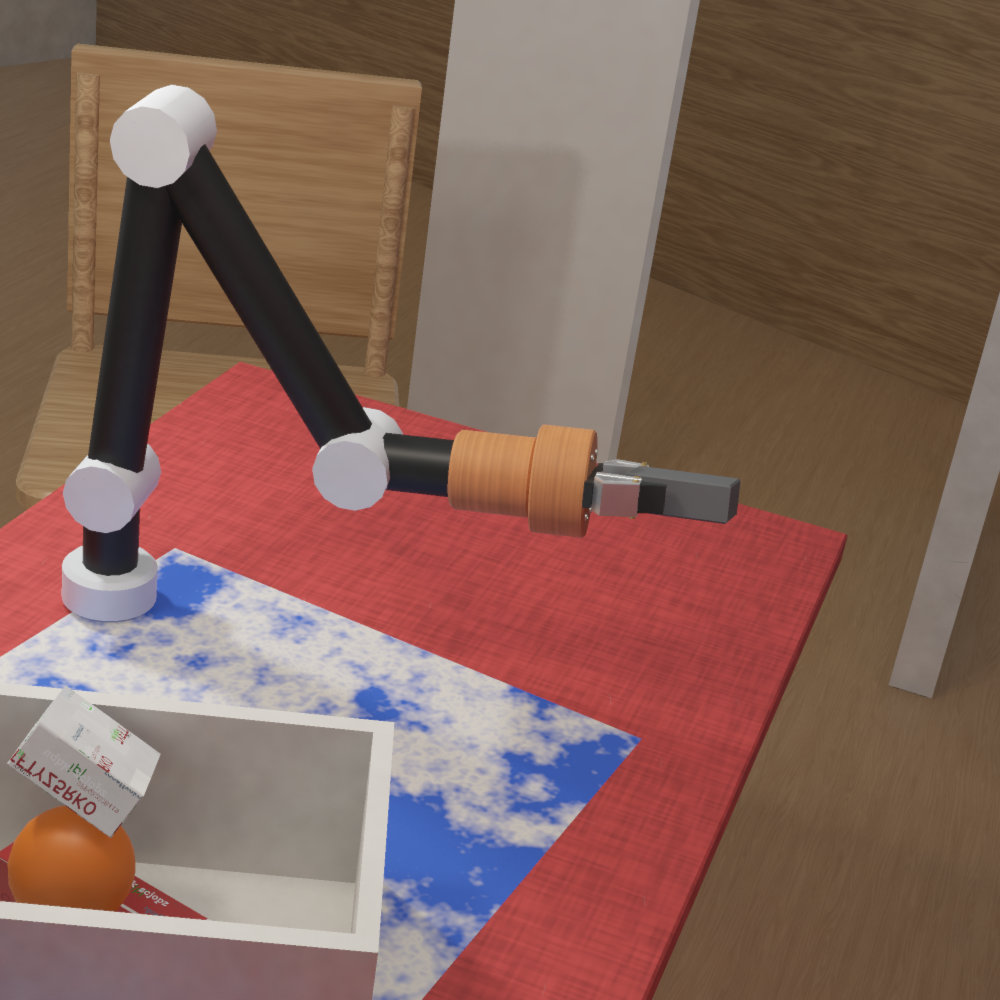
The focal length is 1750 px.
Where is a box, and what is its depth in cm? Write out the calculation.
Pixel: (86, 761)
Opposite edges: (35, 724), (139, 799)
Size in the image = sqrt((139 - 35)**2 + (799 - 724)**2) = 128 px
Actual size ~ 6.9 cm
Distance from the camera = focal length * actual size / size in the image = 1750 * 6.9 / 128 = 94.3 cm
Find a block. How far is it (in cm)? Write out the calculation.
Pixel: (694, 494)
Opposite edges: (678, 517), (683, 472)
Size in the image = sqrt((683 - 678)**2 + (517 - 472)**2) = 45 px
Actual size ~ 3.3 cm
Distance from the camera = focal length * actual size / size in the image = 1750 * 3.3 / 45 = 128.3 cm
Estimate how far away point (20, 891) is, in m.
0.95
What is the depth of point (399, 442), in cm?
124.9
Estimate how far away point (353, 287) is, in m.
2.26
